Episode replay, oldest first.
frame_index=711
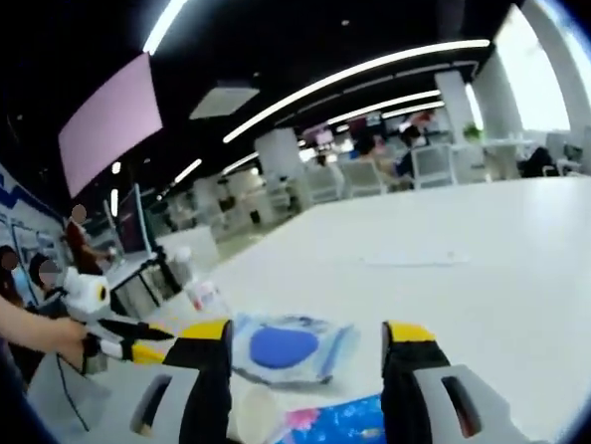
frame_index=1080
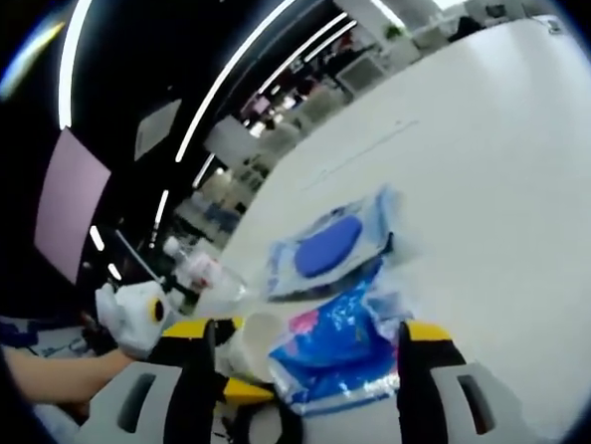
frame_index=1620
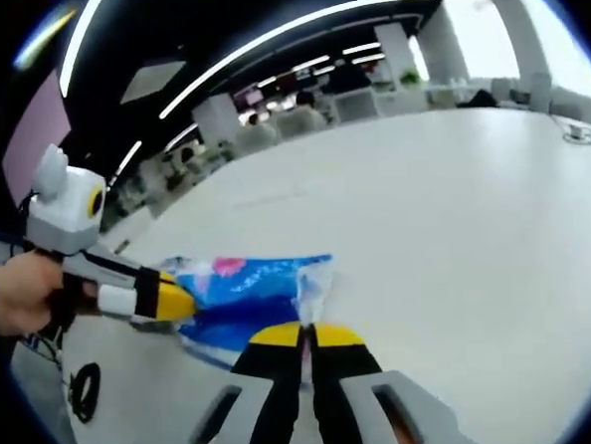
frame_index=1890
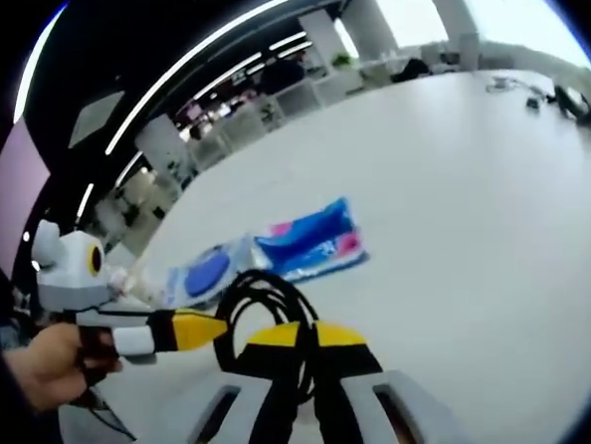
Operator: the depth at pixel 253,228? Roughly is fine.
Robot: 0.4 metres from the camera.
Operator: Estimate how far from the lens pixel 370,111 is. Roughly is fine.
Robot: I'd estimate 0.6 metres.
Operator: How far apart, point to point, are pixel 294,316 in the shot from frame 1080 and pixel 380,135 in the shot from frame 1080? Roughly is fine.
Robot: 0.4 metres or so.
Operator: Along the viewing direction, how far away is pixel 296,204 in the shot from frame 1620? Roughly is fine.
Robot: Depth: 0.3 metres.
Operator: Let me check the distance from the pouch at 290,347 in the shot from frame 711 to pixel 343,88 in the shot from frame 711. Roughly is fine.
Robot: Looks like 5.4 metres.
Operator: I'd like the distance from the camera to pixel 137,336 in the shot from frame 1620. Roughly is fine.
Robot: Maybe 0.2 metres.
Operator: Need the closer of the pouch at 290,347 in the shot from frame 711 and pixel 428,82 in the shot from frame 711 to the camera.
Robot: That's the pouch at 290,347 in the shot from frame 711.
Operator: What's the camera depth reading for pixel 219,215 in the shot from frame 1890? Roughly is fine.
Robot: 0.5 metres.
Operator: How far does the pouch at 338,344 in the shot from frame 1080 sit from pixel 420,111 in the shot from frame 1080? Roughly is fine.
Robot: About 0.4 metres apart.
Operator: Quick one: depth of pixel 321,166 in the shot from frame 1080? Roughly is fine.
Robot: I'd estimate 0.5 metres.
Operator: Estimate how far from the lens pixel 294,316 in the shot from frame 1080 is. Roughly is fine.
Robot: About 0.2 metres from the camera.
